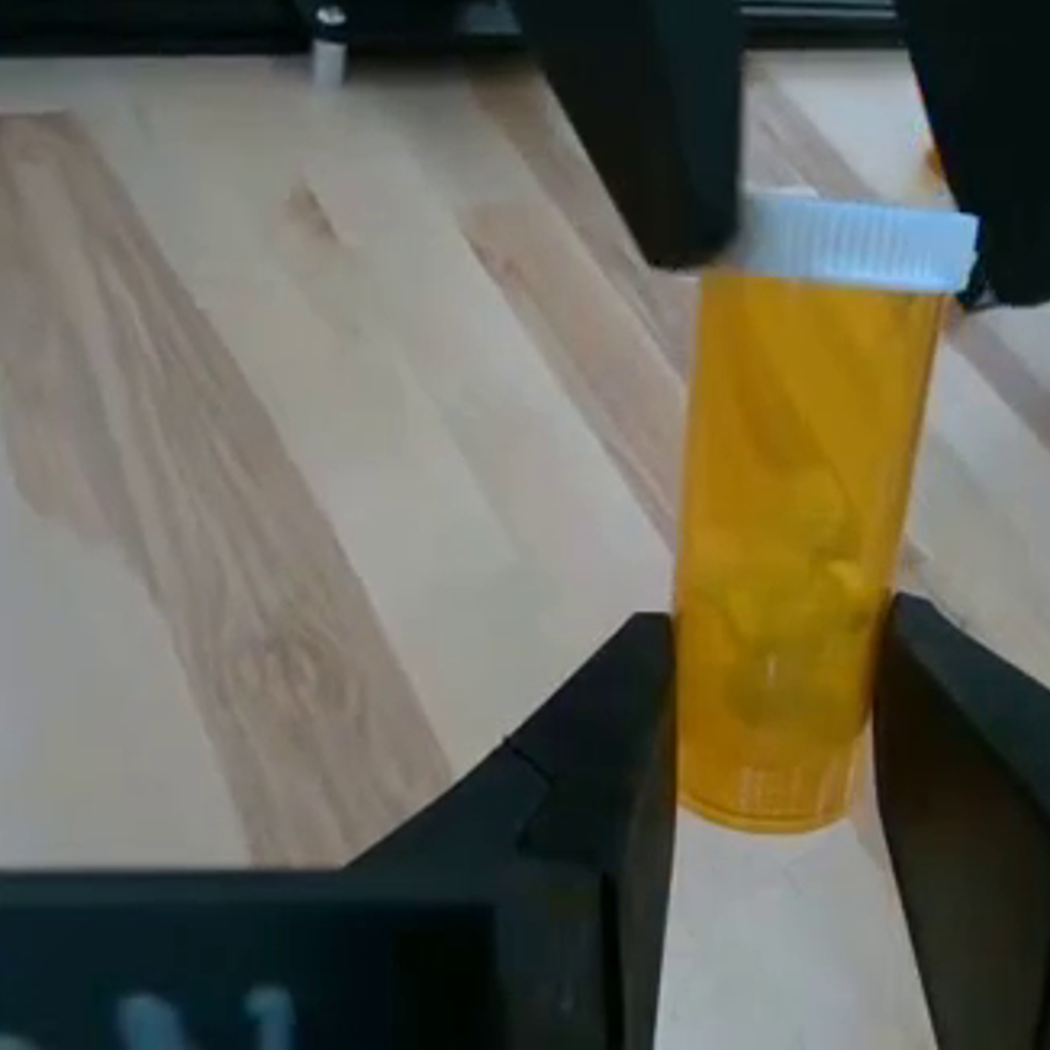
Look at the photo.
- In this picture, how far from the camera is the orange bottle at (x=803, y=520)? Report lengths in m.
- approx. 0.098 metres
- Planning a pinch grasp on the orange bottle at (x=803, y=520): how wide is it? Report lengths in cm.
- approx. 2.1 centimetres
